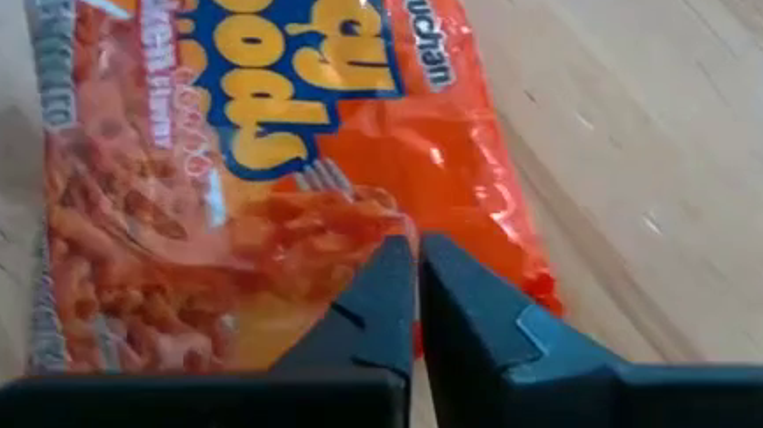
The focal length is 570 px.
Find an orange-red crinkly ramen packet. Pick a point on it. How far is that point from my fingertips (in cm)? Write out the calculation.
Where the fingertips would meet: at (417, 255), depth ≈ 10.9 cm
Orange-red crinkly ramen packet: at (272, 132), depth ≈ 12.0 cm
Forward = object depth − fingertip depth = 12.0 − 10.9 = 1.1 cm
Right of the fingertips ≈ -2.9 cm
Down from the fingertips ≈ -2.4 cm
Total distance = √(forward² + right² + down²) = √(1.1² + (-2.9)² + (-2.4)²) = 3.9 cm
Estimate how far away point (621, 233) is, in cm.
15.3
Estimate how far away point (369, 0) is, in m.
0.13
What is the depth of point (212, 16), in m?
0.13
